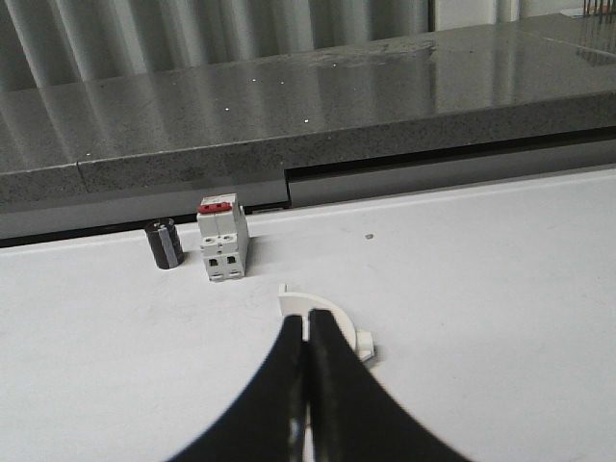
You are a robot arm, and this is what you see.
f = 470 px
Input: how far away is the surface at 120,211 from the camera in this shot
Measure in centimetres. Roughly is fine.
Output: about 58 centimeters
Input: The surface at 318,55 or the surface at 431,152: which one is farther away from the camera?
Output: the surface at 318,55
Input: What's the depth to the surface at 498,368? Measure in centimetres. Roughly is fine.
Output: about 33 centimeters
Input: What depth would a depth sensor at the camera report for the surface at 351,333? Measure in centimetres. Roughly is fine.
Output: about 35 centimeters
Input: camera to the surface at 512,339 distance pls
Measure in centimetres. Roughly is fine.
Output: about 35 centimeters
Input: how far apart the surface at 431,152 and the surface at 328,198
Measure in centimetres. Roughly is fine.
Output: about 13 centimeters
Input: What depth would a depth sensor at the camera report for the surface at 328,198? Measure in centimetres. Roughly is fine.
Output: about 58 centimeters
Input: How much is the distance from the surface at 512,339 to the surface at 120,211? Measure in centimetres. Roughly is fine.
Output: about 45 centimeters
